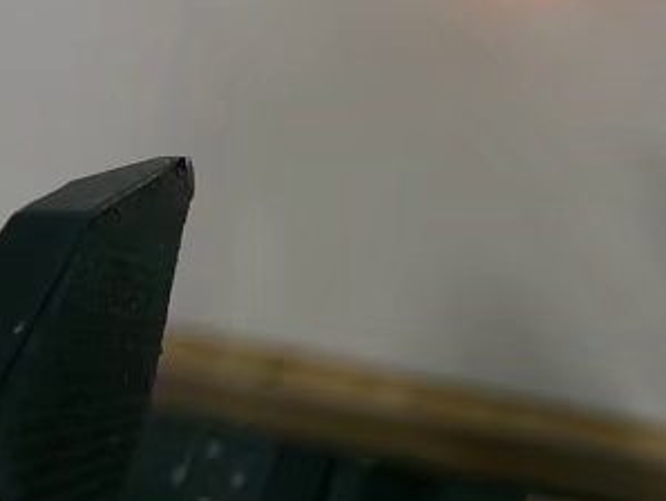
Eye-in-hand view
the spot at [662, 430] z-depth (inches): 5.2
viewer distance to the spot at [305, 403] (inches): 5.8
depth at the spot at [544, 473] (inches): 5.4
